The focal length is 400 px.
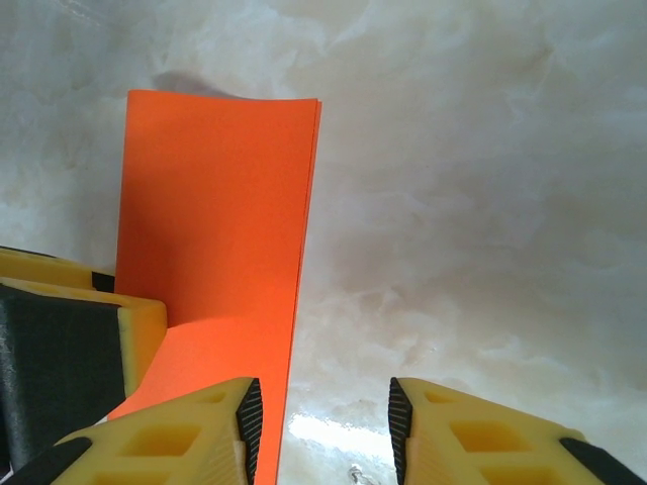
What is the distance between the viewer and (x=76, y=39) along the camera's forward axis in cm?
22.2

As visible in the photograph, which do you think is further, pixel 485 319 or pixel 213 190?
pixel 213 190

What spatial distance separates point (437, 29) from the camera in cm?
13.1

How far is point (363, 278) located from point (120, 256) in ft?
0.39

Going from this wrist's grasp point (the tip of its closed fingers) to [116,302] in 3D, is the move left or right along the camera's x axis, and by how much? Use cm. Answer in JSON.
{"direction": "left", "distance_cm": 7.7}

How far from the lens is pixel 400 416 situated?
0.275 feet

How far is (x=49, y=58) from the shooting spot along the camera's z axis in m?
0.23

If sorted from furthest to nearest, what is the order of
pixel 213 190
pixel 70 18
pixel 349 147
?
pixel 70 18, pixel 213 190, pixel 349 147

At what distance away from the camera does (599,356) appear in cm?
11.3

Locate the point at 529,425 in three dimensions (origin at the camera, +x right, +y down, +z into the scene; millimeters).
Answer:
(35, 30, 67)

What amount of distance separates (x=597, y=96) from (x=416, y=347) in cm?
9.3

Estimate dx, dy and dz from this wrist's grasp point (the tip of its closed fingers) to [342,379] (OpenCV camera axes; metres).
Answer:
(0.006, 0.015, 0.058)

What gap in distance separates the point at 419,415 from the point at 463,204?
3.07 inches

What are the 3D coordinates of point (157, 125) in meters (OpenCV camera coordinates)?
(-0.076, -0.055, 0.181)

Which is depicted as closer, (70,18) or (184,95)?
(184,95)

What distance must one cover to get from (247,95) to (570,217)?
5.10 inches

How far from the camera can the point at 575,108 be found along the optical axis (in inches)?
4.47

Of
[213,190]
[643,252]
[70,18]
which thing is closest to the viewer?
[643,252]

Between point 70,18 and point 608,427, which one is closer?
point 608,427

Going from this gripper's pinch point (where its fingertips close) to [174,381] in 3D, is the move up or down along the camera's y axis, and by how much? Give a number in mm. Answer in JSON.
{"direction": "down", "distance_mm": 27}

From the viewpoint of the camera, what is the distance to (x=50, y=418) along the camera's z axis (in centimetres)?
12.5

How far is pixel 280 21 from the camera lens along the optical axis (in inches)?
6.26

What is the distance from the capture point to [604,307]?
4.40 inches

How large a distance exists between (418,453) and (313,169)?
4.29 inches

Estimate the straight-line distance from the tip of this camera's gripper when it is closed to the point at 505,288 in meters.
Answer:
0.07

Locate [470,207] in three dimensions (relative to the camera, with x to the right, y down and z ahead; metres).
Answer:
(0.047, -0.013, 0.128)

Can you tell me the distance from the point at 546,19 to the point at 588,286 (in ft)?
0.26
